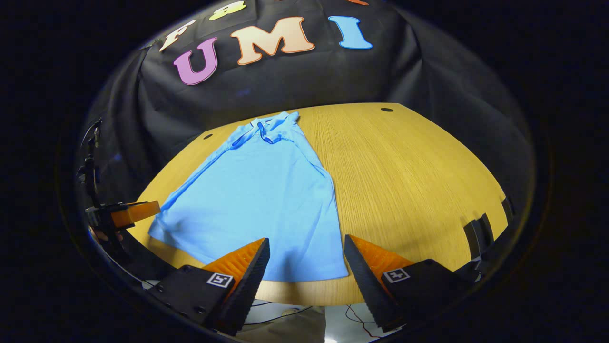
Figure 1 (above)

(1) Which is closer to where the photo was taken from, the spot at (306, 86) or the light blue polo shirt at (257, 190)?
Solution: light blue polo shirt at (257, 190)
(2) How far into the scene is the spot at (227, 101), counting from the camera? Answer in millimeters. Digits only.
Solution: 614
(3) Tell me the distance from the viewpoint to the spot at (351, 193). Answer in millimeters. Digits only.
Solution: 230
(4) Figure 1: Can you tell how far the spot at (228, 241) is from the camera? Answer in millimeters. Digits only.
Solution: 193
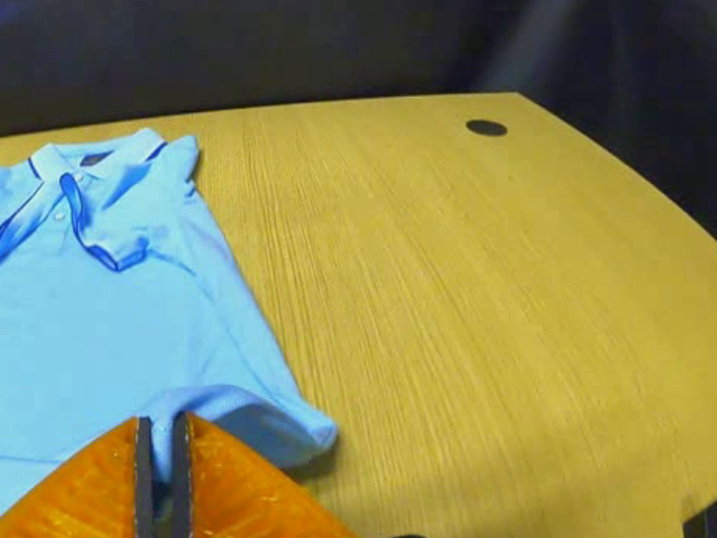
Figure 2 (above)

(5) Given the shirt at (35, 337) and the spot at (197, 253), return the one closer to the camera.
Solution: shirt at (35, 337)
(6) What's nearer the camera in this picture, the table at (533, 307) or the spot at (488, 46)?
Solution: table at (533, 307)
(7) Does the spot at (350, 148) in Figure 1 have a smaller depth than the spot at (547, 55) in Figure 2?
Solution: yes
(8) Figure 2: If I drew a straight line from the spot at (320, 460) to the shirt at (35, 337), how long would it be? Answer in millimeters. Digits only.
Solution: 210
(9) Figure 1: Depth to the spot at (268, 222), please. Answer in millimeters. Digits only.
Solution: 216
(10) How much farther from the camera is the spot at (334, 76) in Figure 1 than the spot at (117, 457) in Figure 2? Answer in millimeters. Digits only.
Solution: 445
